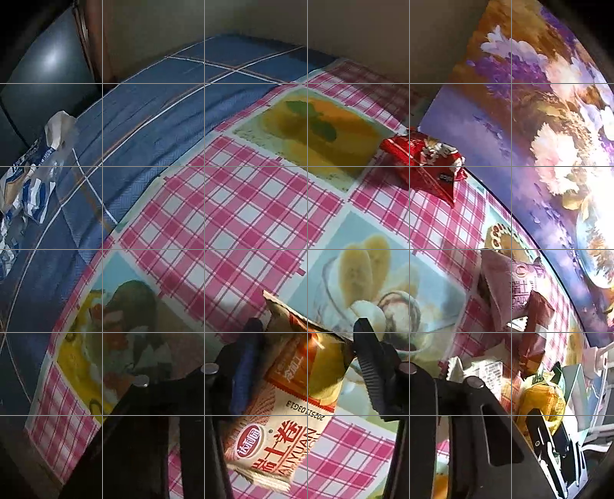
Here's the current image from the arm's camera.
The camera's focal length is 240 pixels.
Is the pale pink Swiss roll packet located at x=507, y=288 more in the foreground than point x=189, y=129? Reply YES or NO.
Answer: YES
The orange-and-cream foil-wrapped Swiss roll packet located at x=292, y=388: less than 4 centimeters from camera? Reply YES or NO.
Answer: NO
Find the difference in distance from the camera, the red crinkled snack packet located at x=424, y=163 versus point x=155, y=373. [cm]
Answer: 3.8 centimeters
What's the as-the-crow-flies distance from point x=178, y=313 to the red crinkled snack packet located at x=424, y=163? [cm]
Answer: 19.9 centimeters
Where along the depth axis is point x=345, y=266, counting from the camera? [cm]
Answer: 15.0 centimeters
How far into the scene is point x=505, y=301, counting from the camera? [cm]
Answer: 13.0 centimeters
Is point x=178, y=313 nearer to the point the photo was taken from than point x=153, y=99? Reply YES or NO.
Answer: YES
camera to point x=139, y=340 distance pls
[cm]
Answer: 11.7 centimeters
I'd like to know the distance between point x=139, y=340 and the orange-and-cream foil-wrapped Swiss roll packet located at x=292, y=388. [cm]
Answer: 10.4 centimeters
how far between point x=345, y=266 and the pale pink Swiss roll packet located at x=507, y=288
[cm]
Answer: 13.2 centimeters
